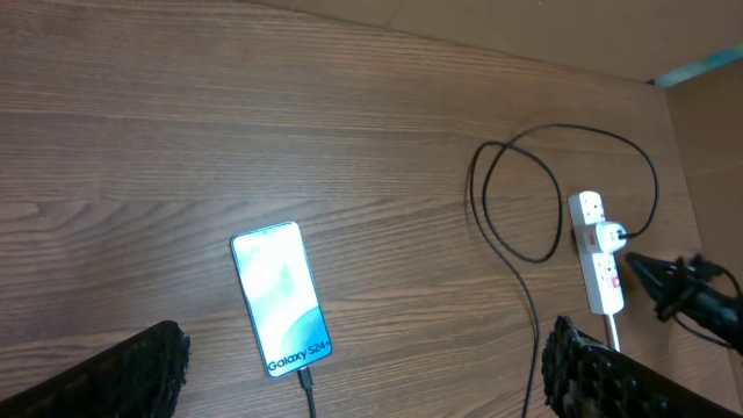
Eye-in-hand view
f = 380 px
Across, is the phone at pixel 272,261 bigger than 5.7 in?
no
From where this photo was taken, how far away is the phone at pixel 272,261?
41.8 cm
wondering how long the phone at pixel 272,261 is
15.7 cm
